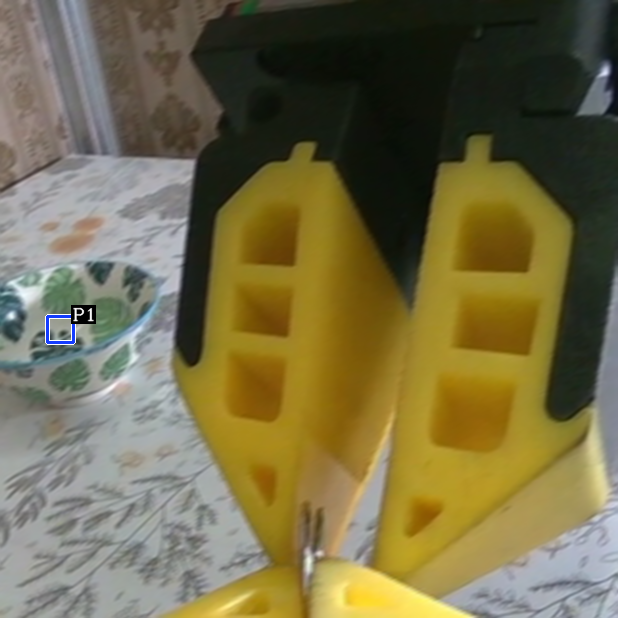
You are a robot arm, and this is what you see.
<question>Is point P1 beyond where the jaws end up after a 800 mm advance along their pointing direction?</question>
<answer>No.</answer>
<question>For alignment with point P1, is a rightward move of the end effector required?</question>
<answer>No.</answer>
